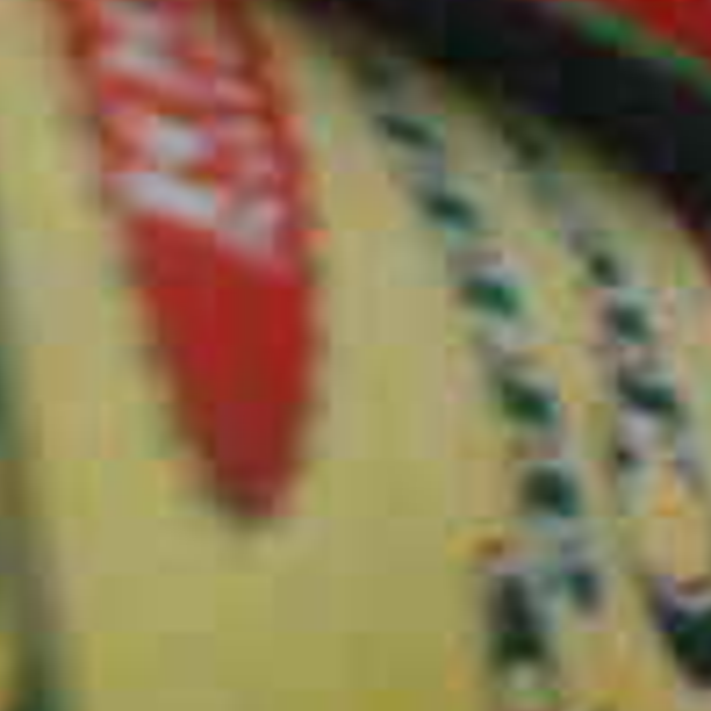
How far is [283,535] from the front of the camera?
9.3 centimetres

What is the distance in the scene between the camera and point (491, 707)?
102 millimetres

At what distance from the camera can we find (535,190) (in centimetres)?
12.2

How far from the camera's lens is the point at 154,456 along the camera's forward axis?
0.09m

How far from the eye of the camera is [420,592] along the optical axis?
10.0 cm

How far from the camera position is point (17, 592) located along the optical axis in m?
0.08

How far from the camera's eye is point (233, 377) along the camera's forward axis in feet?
0.31
